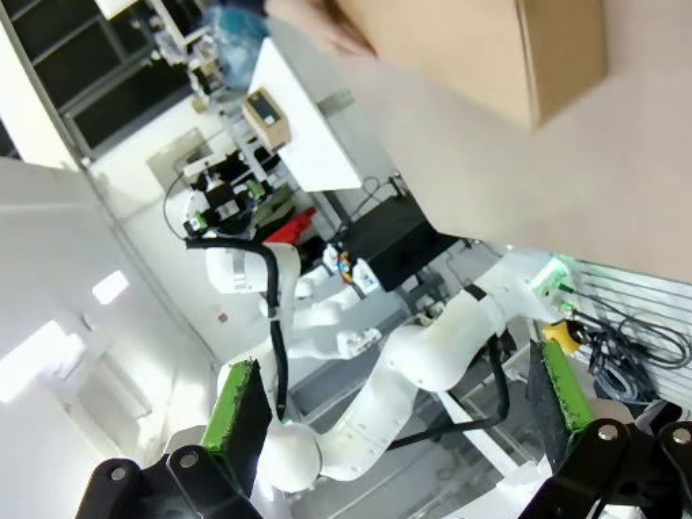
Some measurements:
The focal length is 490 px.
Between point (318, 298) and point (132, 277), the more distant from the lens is point (132, 277).
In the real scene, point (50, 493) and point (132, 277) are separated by 2.36 m, point to point.
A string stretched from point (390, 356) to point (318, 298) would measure 2.13 m.
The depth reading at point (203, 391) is 3.81 m.
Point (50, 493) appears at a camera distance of 1.55 m.
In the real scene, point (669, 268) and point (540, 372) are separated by 0.43 m, point to point.
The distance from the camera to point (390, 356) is 0.86 m.
